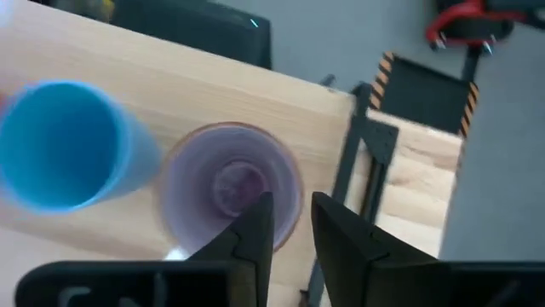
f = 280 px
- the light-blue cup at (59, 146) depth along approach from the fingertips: 98 mm
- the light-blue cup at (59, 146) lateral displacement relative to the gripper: 168 mm left
